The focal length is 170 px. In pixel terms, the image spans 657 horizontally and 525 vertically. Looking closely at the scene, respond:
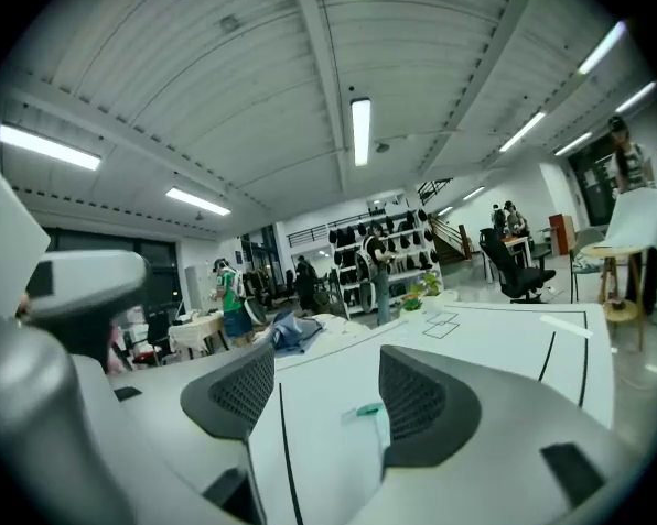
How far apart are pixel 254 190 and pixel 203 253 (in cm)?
218.2

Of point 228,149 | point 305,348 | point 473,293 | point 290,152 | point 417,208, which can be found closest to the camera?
point 305,348

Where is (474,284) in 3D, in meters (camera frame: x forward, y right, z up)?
(2.848, 3.076, -0.452)

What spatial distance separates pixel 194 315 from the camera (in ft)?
6.95

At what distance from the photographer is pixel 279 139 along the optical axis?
183.6 cm

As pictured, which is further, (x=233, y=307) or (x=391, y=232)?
(x=391, y=232)

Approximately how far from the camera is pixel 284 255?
16.078ft

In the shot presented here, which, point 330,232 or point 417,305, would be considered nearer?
point 417,305

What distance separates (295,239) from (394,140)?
3.67 meters

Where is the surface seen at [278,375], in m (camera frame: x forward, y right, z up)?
(0.371, -0.129, -0.295)

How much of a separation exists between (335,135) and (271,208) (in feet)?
8.03

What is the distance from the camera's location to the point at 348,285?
10.067ft

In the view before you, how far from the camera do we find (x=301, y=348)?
31.98 inches

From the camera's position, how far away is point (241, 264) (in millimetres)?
4525

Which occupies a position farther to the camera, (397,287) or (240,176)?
(397,287)

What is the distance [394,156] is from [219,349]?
4889 millimetres

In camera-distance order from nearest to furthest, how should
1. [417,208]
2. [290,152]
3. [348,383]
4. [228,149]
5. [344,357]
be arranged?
[348,383]
[344,357]
[228,149]
[290,152]
[417,208]

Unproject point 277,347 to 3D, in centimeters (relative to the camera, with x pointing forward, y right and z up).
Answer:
(83.8, -28.2, -47.0)

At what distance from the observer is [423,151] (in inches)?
104.29

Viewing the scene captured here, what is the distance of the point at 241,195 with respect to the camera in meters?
2.75

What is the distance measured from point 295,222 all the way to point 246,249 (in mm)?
1711

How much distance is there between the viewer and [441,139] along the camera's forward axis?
7.285 feet

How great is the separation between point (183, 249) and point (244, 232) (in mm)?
1525
